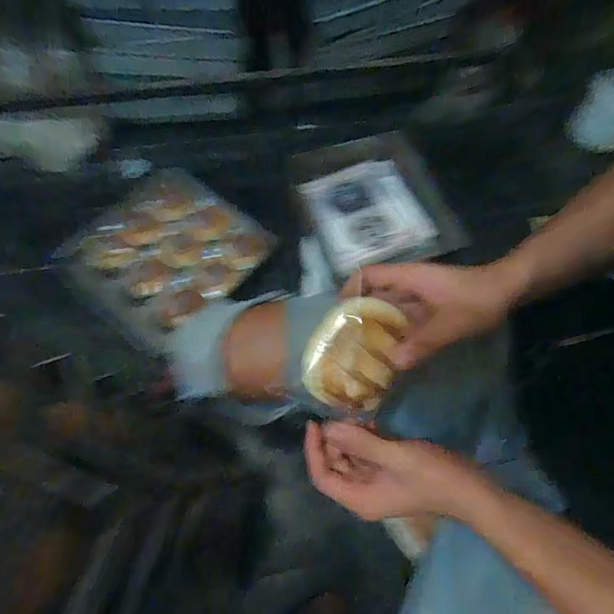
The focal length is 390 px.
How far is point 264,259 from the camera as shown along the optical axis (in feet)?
3.60

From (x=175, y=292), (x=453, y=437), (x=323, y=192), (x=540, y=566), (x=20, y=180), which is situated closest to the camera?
(x=540, y=566)

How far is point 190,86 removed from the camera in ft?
3.88

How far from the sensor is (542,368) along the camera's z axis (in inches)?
15.22

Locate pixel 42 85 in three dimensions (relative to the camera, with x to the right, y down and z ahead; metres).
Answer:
(-0.771, -0.645, 1.150)

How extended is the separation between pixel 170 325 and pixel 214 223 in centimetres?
31.6

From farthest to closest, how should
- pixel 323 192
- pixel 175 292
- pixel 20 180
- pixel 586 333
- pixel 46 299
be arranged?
pixel 20 180 > pixel 46 299 > pixel 175 292 > pixel 323 192 > pixel 586 333

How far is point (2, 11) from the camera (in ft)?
3.88

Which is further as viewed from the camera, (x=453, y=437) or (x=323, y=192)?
(x=323, y=192)

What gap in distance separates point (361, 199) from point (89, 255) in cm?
81.0

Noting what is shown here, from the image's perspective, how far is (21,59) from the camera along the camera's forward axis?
1.16 meters

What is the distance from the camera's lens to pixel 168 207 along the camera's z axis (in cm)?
116.1

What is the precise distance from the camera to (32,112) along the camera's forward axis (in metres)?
1.20

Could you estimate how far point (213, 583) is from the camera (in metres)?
0.73

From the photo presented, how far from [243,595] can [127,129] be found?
4.405 feet

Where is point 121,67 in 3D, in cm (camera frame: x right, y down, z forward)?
(-52.9, -68.1, 112.3)

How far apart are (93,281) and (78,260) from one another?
0.224ft

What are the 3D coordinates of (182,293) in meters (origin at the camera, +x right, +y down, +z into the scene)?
(-0.322, -0.035, 1.017)

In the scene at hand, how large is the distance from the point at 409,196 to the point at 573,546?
0.56 metres

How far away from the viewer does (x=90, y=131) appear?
4.099 feet

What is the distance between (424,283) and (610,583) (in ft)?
0.84

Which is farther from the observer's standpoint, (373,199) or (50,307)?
(50,307)

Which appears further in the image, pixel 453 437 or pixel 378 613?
pixel 378 613
